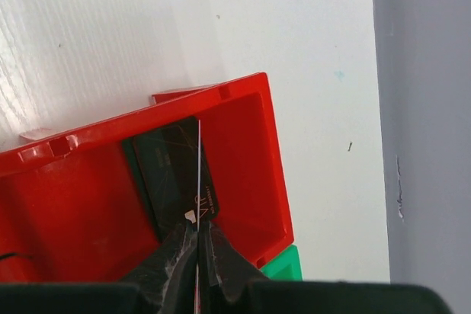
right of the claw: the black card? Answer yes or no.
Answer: No.
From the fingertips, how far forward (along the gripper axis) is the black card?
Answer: Around 8.9 cm.
